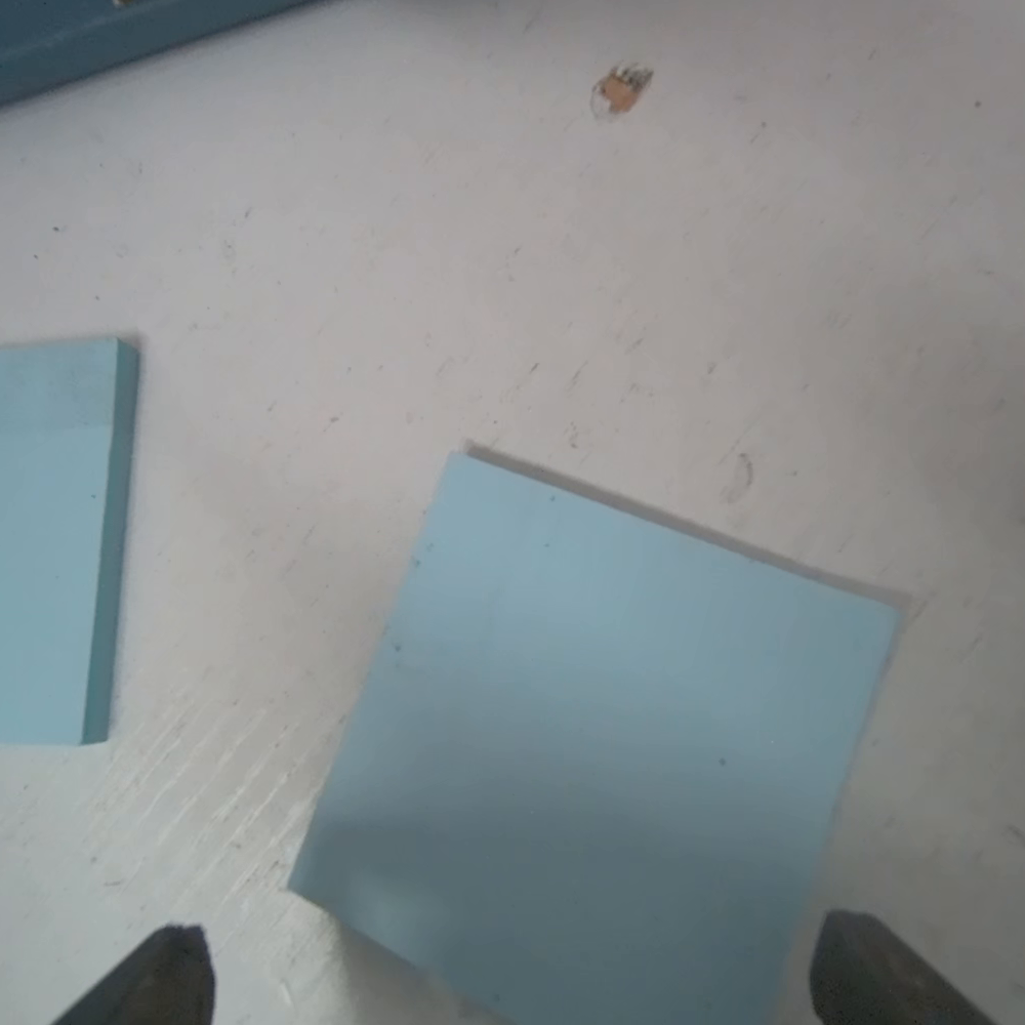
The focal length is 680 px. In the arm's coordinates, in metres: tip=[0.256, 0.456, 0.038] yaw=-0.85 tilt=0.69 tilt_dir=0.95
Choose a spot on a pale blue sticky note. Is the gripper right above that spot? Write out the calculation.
Pale blue sticky note: pixel (576, 811)
Spot straight below the gripper: (493, 902)
Error right in the image ≈ 0.014 m
Error up in the image ≈ 0.014 m
Image right, in the arm's axes = (cos(yaw), sin(yaw)) = (cos(-0.85), sin(-0.85)) = (0.660, -0.751)
Image up, in the arm's axes = (-sin(yaw), cos(yaw)) = (0.751, 0.660)
Move = error right × image right + error up × image up = 0.014 × (0.660, -0.751) + 0.014 × (0.751, 0.660) = (0.020, -0.001) m
New position = tip + move = (0.256, 0.456) + (0.020, -0.001) = (0.276, 0.455) m
Length of the move = √(0.020² + (-0.001)²) = 0.02002 m
Lined up (within 0.02 m)? 0.02002 ≥ 0.02, so no
